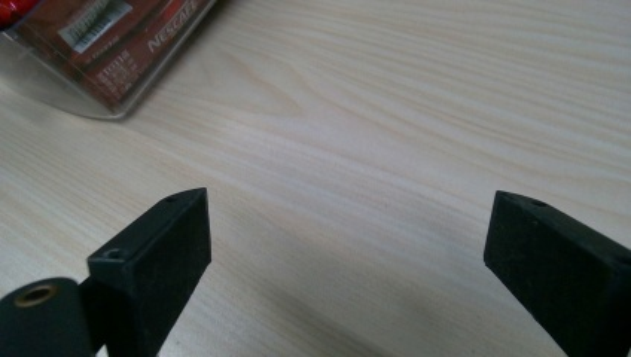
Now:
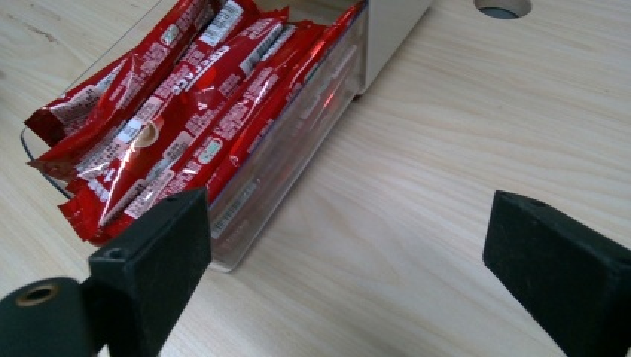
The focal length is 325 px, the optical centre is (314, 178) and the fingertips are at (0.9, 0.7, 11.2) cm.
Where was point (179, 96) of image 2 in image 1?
out of view
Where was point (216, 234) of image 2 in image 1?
[80, 48]
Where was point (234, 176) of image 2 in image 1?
out of view
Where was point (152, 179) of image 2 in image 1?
out of view
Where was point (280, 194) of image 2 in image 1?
[174, 40]
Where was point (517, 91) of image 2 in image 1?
out of view
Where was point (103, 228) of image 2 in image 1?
out of view
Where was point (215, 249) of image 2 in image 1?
[90, 79]
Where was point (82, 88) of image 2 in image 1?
out of view
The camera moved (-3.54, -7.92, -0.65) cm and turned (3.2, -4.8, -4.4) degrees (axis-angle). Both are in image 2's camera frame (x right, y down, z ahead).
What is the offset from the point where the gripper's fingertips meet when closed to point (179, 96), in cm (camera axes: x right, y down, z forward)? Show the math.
Match in image 1: out of view, so can't triangulate
Depth by eye ~ 15.4 cm
Right of the camera = (x - centre x) * depth / focal length = (179 - 314) * 15.4 / 325 = -6.4 cm
Down from the camera = (y - centre y) * depth / focal length = (96 - 178) * 15.4 / 325 = -3.9 cm
From the fingertips = (right, down, depth) - fingertips = (-6.4, -3.9, 15.4) - (0.9, 0.7, 11.2) = (-7.3, -4.6, 4.2) cm
Would the fingertips close on that exact spot? no
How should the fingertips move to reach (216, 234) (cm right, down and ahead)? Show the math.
Match in image 1: (80, 48)
Lens distortion: small
Corrected for the turn = (80, 48) rotated by (-3.2, 4.8, 4.4) degrees = (132, 60)
Shift in y = 60 - 234 = -174 px
Pixels from centre = 60 - 178 = -118 px
Depth = (focal length * move down - pixels from centre * move ahead) / shift = (325 * (-7.92) - (-118) * (-0.65)) / (-174) = (-2574 - 76.7) / (-174) = -2650.7 / (-174) = 15.2 cm
Right of the camera = (x - centre x) * depth / focal length = (216 - 314) * 15.2 / 325 = -4.6 cm
Down from the camera = (y - centre y) * depth / focal length = (234 - 178) * 15.2 / 325 = 2.6 cm
From the fingertips = (right, down, depth) - fingertips = (-4.6, 2.6, 15.2) - (0.9, 0.7, 11.2) = (-5.5, 1.9, 4.0) cm
Would the fingertips close on that exact spot? no
